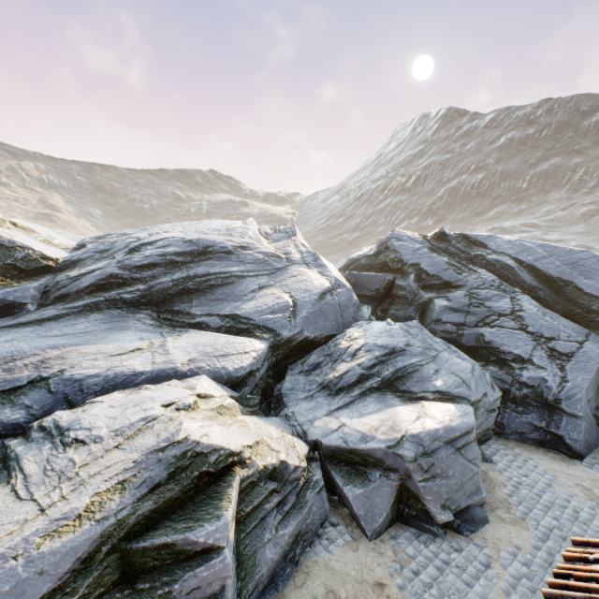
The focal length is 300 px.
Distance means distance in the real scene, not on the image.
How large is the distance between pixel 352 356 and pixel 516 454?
248 inches

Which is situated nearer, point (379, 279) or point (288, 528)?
point (288, 528)

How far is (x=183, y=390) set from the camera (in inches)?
263

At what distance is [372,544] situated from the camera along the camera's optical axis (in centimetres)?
690

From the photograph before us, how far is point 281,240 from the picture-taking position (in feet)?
54.6

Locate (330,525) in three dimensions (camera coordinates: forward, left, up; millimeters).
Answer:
(7289, -763, -5501)

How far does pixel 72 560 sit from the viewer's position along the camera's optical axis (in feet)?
12.2

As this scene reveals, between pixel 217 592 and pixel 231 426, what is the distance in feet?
8.43

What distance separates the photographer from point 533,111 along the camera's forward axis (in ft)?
255

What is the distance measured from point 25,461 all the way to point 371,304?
1518 centimetres

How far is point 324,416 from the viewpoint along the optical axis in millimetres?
8852

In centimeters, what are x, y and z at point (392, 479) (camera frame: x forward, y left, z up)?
(720, -224, -433)

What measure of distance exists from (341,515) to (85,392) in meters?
7.16

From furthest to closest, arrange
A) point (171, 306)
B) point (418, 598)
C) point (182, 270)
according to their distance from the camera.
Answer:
point (182, 270) → point (171, 306) → point (418, 598)

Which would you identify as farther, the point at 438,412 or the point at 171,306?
the point at 171,306

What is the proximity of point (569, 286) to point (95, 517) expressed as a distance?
18631mm

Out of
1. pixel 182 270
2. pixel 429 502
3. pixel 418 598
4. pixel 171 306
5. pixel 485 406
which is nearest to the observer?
pixel 418 598

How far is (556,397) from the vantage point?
10422mm

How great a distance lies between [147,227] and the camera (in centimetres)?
2011

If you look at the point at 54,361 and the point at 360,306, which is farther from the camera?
the point at 360,306

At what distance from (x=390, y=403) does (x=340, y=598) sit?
453 cm

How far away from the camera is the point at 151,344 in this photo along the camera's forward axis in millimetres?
9484

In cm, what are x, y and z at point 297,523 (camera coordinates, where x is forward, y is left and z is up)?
(654, 5, -490)
